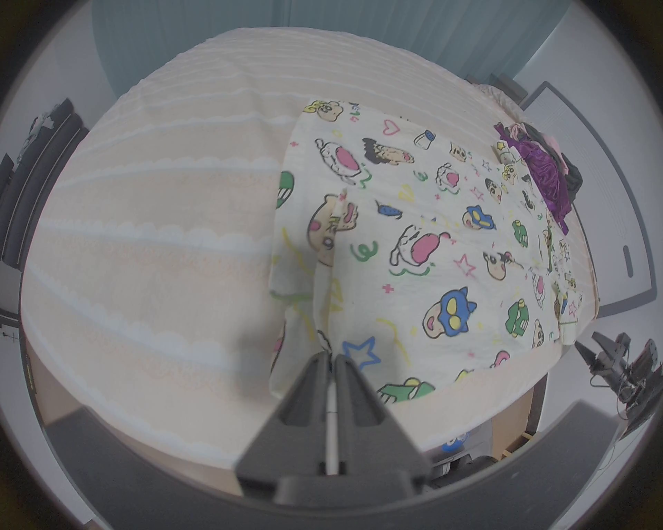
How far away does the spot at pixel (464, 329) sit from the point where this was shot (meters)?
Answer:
0.117 m.
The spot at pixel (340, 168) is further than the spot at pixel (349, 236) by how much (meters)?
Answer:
0.032 m.
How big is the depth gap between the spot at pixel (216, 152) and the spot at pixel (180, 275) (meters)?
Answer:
0.037 m.
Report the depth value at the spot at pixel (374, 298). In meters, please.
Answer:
0.113 m.
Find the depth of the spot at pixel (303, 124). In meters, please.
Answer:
0.169 m.
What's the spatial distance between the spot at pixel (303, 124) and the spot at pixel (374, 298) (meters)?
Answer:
0.198 m.
